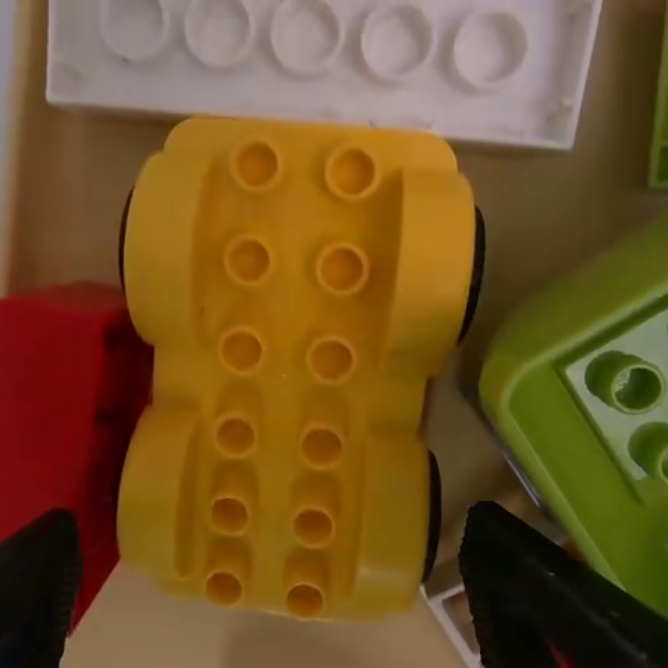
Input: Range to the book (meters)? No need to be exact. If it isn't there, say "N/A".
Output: N/A
Input: Find the red brick. Give the pixel, then the depth in meters. If it isn't there, say "N/A".
Output: (42, 404), 0.10 m
